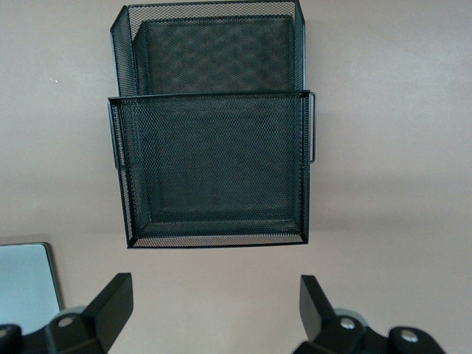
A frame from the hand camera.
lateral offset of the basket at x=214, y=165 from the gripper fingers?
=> The left/right displacement of the basket at x=214, y=165 relative to the tool tip is 28 millimetres to the left.
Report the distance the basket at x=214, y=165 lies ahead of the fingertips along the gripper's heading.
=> Ignoring sideways offset, the basket at x=214, y=165 is ahead of the fingertips along the gripper's pointing direction by 353 millimetres.
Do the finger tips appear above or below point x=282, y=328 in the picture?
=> In the picture, the finger tips are above point x=282, y=328.
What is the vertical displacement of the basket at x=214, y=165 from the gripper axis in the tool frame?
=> The up/down move of the end effector in its own frame that lines it up with the basket at x=214, y=165 is 42 millimetres up.
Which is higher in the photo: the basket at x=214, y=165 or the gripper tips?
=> In the photo, the basket at x=214, y=165 appears higher than the gripper tips.
